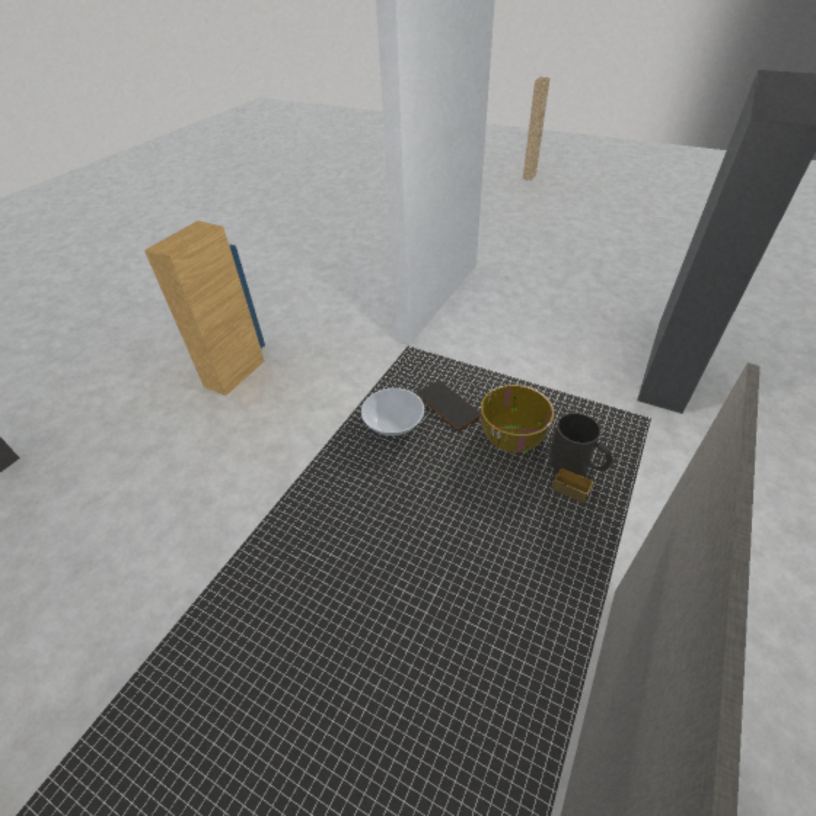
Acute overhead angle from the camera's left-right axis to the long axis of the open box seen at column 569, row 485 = 33°
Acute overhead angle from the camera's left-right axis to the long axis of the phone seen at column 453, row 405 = 53°
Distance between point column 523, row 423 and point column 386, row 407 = 11.6 inches
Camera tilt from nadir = 45°
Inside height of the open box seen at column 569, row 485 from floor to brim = 1.0 inches
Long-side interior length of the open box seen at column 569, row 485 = 2.4 inches
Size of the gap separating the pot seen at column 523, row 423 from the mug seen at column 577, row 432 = 0.6 inches
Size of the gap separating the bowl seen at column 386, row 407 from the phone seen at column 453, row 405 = 1.4 inches
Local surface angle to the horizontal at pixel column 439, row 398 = 0°
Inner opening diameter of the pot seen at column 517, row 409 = 5.3 inches
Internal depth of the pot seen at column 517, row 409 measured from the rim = 2.6 inches
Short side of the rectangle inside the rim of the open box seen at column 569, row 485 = 1.3 inches
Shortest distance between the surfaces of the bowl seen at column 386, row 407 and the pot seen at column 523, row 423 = 4.5 inches
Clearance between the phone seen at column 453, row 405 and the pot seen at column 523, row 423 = 0.6 inches
